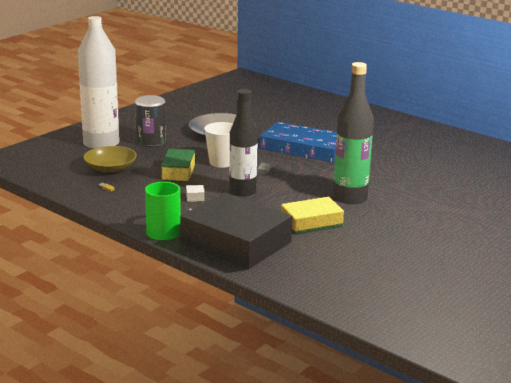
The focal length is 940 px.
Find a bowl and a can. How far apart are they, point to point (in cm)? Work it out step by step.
Bowl: pixel (110, 158), depth ≈ 221.2 cm
Can: pixel (150, 120), depth ≈ 226.7 cm
Gap in the image plane ≈ 12.7 cm
Depth gap = 226.7 − 221.2 = 5.5 cm
Total distance = √(gap in the image plane² + depth gap²) = √(12.7² + 5.5²) = 13.8 cm
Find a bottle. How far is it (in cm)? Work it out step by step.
Location: (243, 148)
Opposite edges: (230, 142), (256, 142)
Size in pixels = 256 − 230 = 26 px
Real size ≈ 5.6 cm
Distance from the camera = focal length × real size / size in pixels = 940 × 5.6 / 26 = 202.5 cm
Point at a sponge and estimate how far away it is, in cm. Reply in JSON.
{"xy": [314, 215], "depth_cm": 189.6}
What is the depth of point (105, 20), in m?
6.60
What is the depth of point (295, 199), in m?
2.05
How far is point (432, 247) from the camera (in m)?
1.86
